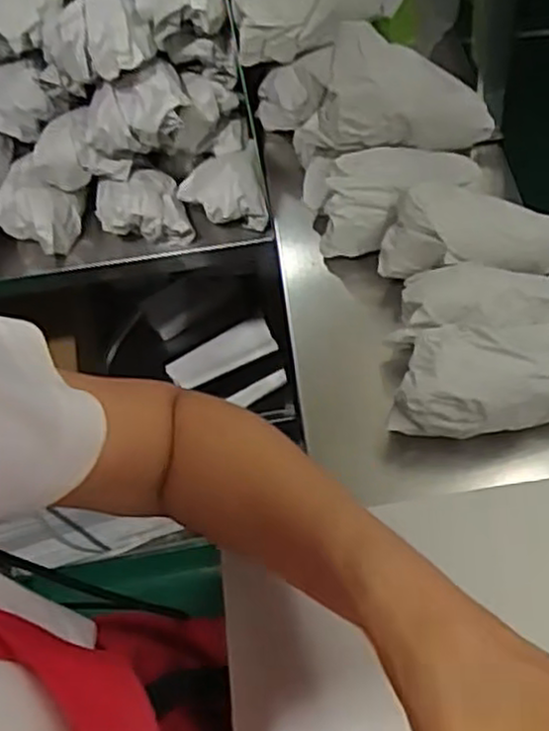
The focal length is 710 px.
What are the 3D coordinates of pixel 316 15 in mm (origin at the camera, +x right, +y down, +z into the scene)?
(48, -308, 684)

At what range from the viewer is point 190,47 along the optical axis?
2.405 ft

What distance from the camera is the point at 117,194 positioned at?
743mm

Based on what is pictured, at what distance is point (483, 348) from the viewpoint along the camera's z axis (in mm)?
485

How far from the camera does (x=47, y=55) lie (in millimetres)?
707

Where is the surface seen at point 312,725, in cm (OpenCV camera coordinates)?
(2.2, 20.2, 37.6)

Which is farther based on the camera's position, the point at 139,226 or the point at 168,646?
the point at 139,226

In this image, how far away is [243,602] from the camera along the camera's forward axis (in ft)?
1.375

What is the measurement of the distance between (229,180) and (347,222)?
6.48 inches

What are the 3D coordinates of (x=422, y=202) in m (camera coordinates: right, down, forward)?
(0.125, -0.127, 0.575)

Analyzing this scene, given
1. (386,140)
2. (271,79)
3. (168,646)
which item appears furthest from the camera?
(271,79)

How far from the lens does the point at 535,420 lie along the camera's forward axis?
0.506 meters

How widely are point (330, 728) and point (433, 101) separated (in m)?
0.497

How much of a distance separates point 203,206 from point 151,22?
0.158 metres

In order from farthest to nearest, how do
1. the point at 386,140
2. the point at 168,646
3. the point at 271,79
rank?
the point at 271,79, the point at 386,140, the point at 168,646

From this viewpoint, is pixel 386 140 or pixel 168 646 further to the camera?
pixel 386 140

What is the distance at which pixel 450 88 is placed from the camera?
632mm

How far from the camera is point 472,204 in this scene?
0.589 m

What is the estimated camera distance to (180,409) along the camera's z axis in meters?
0.410

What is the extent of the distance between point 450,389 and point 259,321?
0.636m

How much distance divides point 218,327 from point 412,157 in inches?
21.73

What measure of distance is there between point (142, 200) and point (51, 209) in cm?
9.1

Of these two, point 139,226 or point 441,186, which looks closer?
point 441,186
